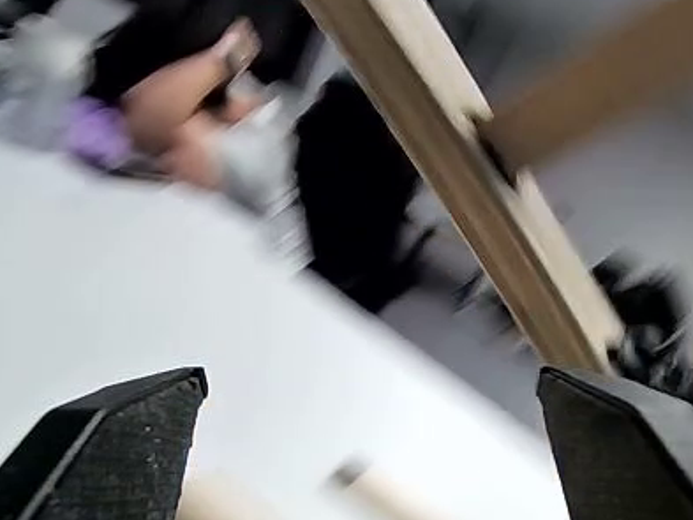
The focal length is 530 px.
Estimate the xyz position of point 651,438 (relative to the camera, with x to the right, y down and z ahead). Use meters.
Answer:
(0.036, 0.021, 0.061)

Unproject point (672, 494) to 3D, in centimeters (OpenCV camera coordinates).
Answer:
(3.6, 2.6, 5.5)

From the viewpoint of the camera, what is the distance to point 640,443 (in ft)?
0.204

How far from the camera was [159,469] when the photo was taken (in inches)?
3.13

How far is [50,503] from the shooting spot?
53 mm

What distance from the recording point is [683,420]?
0.210 feet

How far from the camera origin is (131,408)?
7.2 cm

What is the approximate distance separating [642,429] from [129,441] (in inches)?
2.61

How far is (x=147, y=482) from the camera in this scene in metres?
0.075

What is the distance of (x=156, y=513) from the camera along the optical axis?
0.253 feet

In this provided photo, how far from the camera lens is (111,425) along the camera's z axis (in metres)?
0.066

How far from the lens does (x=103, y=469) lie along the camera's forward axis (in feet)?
0.209

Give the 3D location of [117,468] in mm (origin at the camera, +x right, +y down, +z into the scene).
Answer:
(-30, 27, 67)
